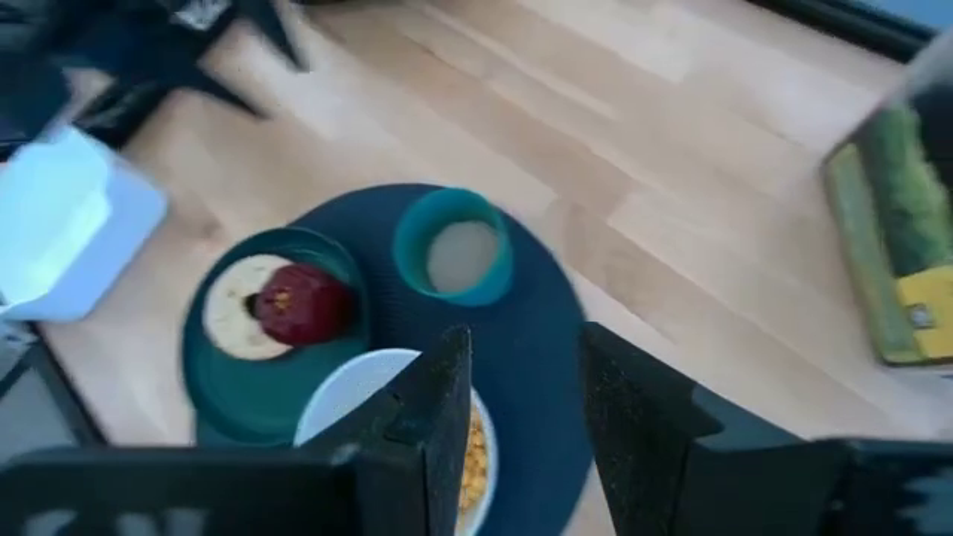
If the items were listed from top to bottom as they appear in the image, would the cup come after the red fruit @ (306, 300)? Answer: no
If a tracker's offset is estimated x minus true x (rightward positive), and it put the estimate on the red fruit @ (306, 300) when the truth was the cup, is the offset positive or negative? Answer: negative
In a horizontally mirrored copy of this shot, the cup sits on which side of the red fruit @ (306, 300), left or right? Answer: left
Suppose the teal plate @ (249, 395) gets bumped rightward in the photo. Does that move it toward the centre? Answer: yes
